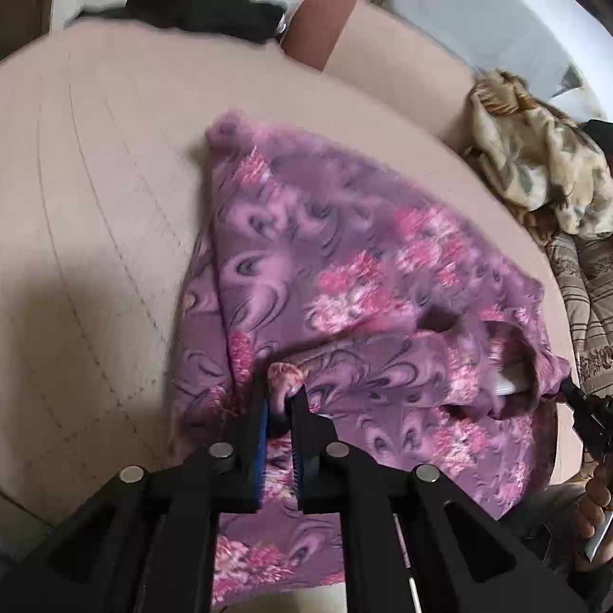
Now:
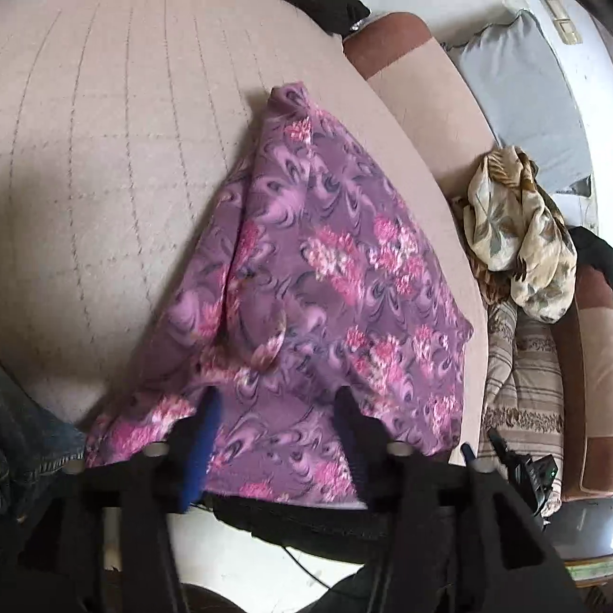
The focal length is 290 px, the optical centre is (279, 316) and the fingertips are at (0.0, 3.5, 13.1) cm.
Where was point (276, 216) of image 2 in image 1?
[262, 308]
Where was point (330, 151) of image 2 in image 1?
[302, 169]
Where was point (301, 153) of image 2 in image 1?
[265, 196]
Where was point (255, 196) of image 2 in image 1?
[229, 294]
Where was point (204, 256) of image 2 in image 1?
[184, 393]
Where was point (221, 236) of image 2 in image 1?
[196, 360]
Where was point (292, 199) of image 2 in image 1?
[274, 268]
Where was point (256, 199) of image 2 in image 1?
[231, 297]
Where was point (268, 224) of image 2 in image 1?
[256, 325]
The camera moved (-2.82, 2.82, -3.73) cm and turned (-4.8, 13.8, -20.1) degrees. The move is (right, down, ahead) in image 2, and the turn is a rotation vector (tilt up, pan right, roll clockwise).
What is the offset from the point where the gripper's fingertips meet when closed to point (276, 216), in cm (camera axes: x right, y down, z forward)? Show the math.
In image 1: (262, 308)
Lens distortion: small
With the camera's turn undone = (262, 308) rotated by (4.8, -13.8, 20.1) degrees = (199, 265)
Shift in x = 199 - 276 = -77 px
Pixels from centre = 199 - 279 = -80 px
Depth = (focal length * move right - pixels from centre * move ahead) / shift = (290 * (-2.82) - (-80) * (-3.73)) / (-77) = (-817.8 - 298.4) / (-77) = -1116.2 / (-77) = 14.5 cm
Right of the camera ≈ -0.1 cm
Down from the camera ≈ -5.2 cm
From the fingertips = (right, down, depth) - fingertips = (-0.1, -5.2, 14.5) - (0.0, 3.5, 13.1) = (-0.1, -8.7, 1.4) cm
Between the fingers? no
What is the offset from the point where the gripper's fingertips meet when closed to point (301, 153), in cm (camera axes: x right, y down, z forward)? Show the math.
In image 1: (265, 196)
Lens distortion: large, but it has little effect on this depth
With the camera's turn undone = (265, 196) rotated by (4.8, -13.8, 20.1) degrees = (243, 154)
Shift in x = 243 - 301 = -58 px
Pixels from centre = 243 - 279 = -36 px
Depth = (focal length * move right - pixels from centre * move ahead) / shift = (290 * (-2.82) - (-36) * (-3.73)) / (-58) = (-817.8 - 134.28) / (-58) = -952.08 / (-58) = 16.4 cm
Right of the camera ≈ 1.4 cm
Down from the camera ≈ -10.4 cm
From the fingertips = (right, down, depth) - fingertips = (1.4, -10.4, 16.4) - (0.0, 3.5, 13.1) = (1.4, -13.9, 3.3) cm
Between the fingers? no
